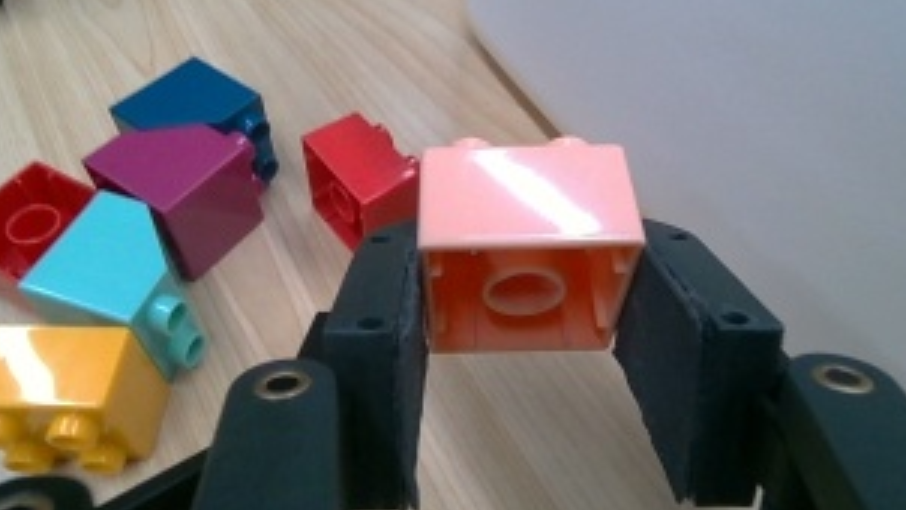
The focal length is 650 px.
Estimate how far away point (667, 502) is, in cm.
15.8
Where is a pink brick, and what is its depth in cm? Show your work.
Position in the image: (526, 250)
Endpoints: (421, 247), (643, 243)
Span in the image = sqrt((643 - 421)**2 + (247 - 243)**2) = 222 px
Physical span ~ 3.0 cm
Depth = focal length * physical span / span in the image = 650 * 3.0 / 222 = 8.8 cm
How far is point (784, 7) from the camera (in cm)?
12.5
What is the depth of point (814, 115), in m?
0.129
